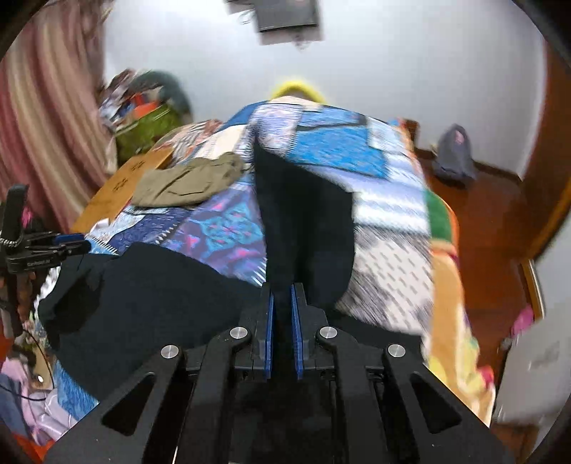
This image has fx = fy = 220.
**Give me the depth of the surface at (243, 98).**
56.4 in

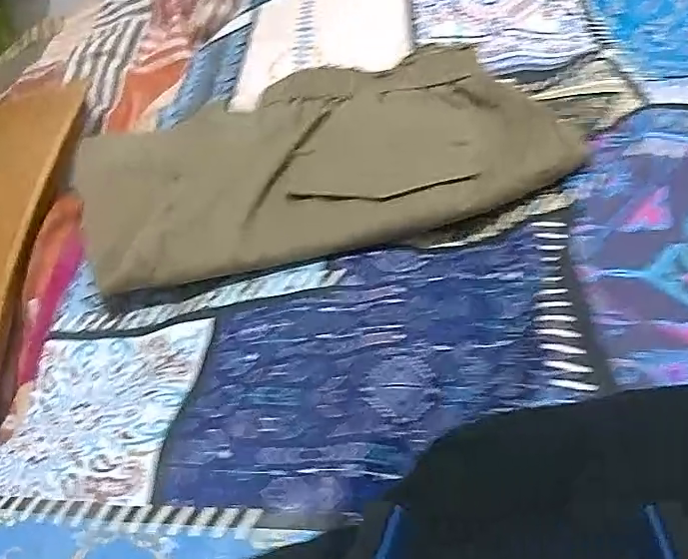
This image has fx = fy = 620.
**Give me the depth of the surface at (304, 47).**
22.1 in

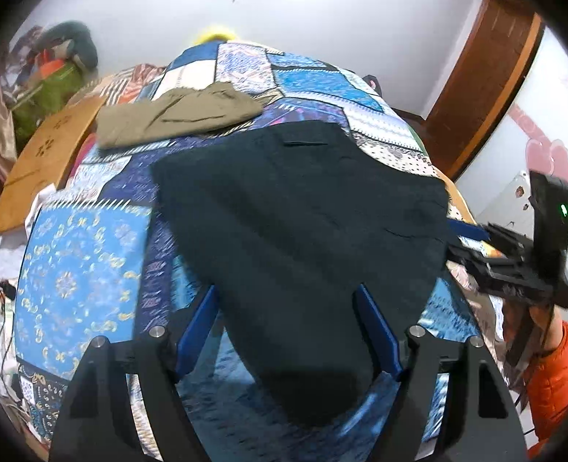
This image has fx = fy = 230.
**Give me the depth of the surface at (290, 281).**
4.9 in

